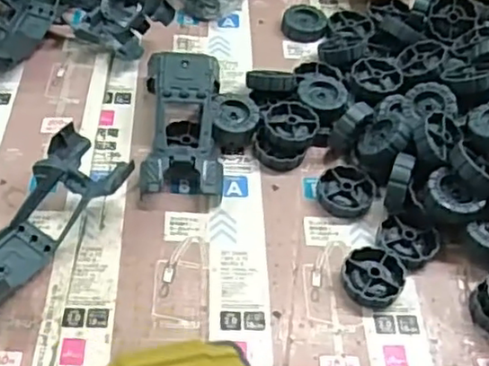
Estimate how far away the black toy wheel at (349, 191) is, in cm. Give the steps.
Opposite edges: (315, 190), (375, 190)
Real size ≈ 4.2 cm
Size in the image = 375 - 315 = 60 px
Focal length ≈ 640 px
Depth = focal length × real size / size in the image = 640 × 4.2 / 60 = 44.8 cm
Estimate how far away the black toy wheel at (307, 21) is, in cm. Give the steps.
Opposite edges: (280, 23), (327, 23)
Real size ≈ 4.1 cm
Size in the image = 327 - 280 = 47 px
Depth = focal length × real size / size in the image = 640 × 4.1 / 47 = 55.8 cm
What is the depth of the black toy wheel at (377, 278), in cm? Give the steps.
Opposite edges: (341, 278), (405, 278)
Real size ≈ 4.1 cm
Size in the image = 405 - 341 = 64 px
Depth = focal length × real size / size in the image = 640 × 4.1 / 64 = 41.0 cm
